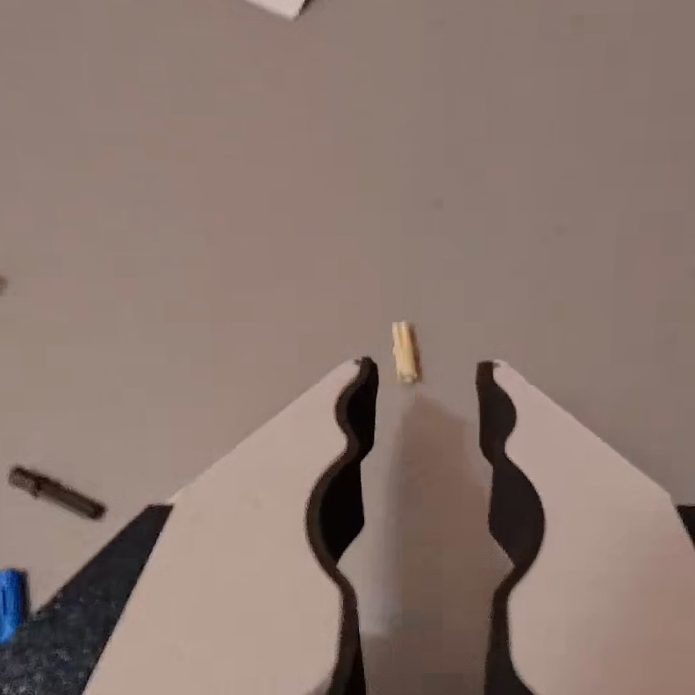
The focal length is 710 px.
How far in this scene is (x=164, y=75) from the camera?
233mm

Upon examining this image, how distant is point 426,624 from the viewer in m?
0.153

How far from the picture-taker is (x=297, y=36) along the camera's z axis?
0.231m

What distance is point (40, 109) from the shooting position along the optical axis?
23.6 cm

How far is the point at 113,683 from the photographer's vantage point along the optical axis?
71 mm

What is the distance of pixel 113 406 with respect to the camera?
0.191 m

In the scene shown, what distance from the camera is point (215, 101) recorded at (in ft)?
0.742
